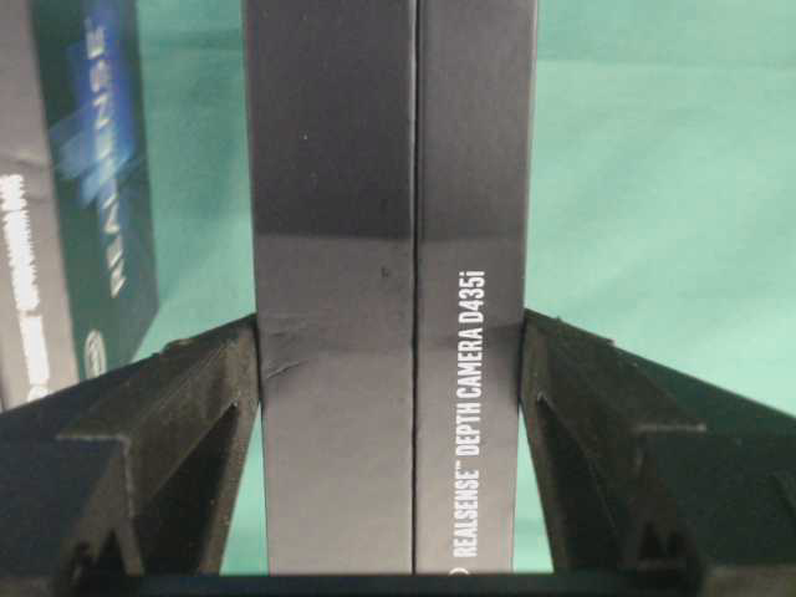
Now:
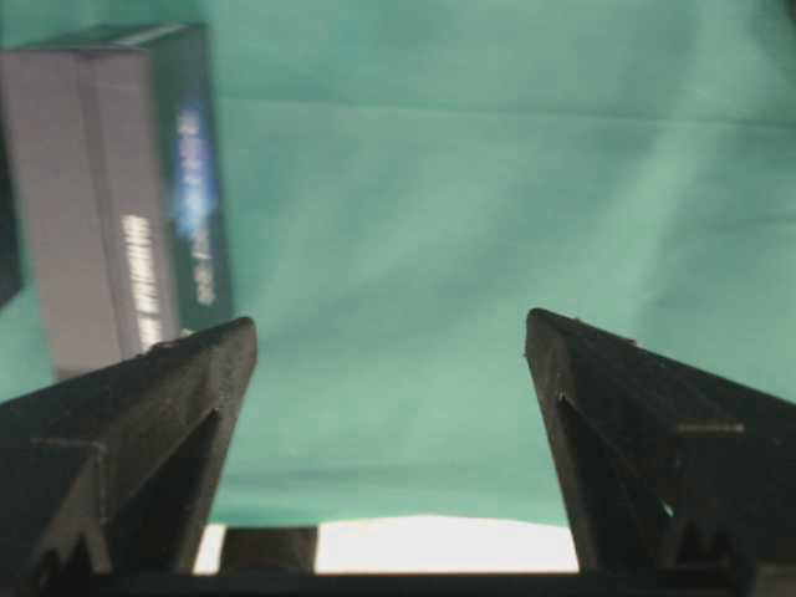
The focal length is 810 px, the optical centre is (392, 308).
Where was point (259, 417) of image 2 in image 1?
hidden
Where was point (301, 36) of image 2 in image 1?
out of view
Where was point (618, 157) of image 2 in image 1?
out of view
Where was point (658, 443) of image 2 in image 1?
on the gripper
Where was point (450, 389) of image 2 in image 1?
hidden
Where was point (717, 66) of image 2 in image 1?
out of view
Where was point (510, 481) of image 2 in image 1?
hidden
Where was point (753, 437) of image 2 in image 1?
on the gripper
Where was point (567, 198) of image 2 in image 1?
out of view
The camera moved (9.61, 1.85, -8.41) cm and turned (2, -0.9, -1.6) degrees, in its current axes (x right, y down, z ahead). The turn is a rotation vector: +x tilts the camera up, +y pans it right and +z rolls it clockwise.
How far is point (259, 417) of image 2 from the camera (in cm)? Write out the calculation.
In image 1: hidden, so can't triangulate
Estimated depth: about 43.3 cm
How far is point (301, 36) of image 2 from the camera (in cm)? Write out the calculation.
In image 1: out of view, so can't triangulate
Estimated depth: about 35.4 cm
